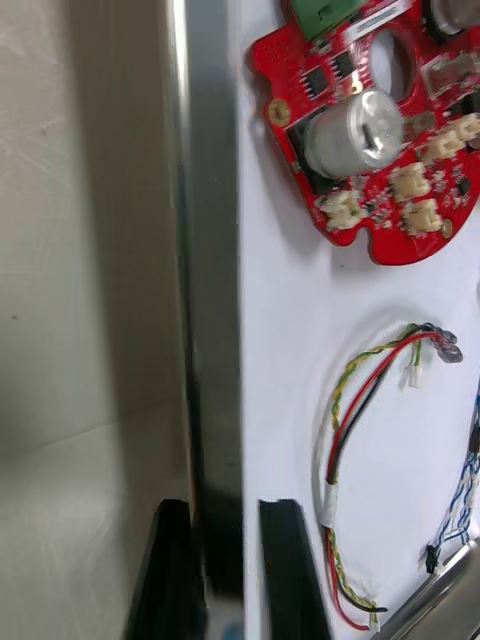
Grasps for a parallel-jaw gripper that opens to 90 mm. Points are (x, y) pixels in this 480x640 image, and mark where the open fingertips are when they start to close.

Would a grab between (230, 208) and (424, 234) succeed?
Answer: No

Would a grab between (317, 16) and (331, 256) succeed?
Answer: Yes

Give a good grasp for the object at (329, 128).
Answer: [[271, 149], [402, 168]]

